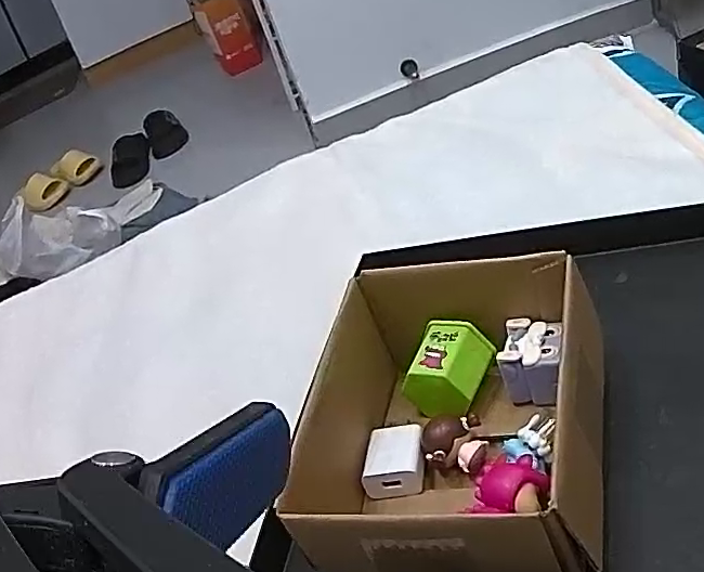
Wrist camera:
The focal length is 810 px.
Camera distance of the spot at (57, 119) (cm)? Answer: 291.8 cm
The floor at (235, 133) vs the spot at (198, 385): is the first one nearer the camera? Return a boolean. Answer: false
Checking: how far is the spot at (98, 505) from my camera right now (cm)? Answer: 8.5 cm
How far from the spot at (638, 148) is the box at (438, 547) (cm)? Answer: 48.2 cm
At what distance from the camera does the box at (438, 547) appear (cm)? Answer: 40.8 cm
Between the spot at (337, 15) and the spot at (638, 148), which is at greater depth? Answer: the spot at (337, 15)
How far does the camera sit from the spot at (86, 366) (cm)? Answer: 80.9 cm
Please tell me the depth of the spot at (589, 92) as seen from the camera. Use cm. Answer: 83.7 cm
